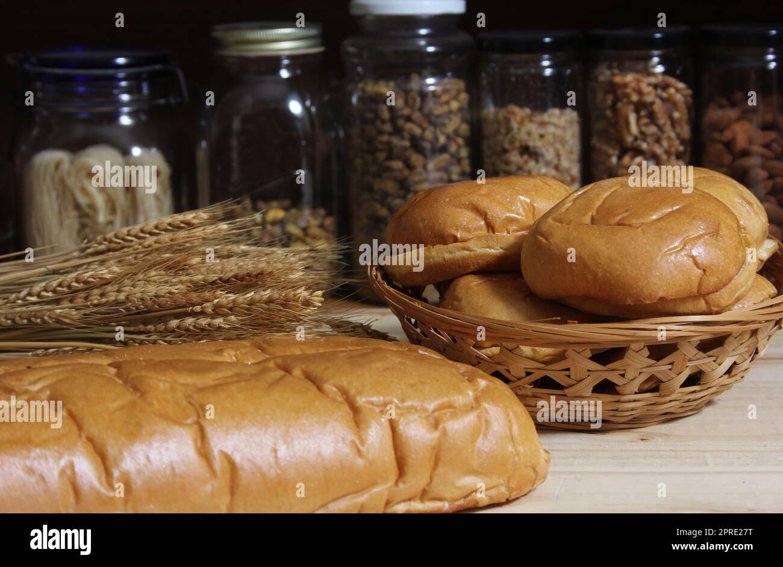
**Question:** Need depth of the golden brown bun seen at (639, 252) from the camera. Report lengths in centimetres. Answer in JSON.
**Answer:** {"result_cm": 69.0}

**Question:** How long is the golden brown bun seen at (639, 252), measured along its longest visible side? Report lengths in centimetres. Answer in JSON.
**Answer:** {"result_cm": 11.7}

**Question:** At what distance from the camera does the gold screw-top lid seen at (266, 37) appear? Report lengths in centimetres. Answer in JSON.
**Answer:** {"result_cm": 88.3}

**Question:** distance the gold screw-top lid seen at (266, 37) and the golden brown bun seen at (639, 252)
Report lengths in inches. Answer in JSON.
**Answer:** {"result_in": 12.3}

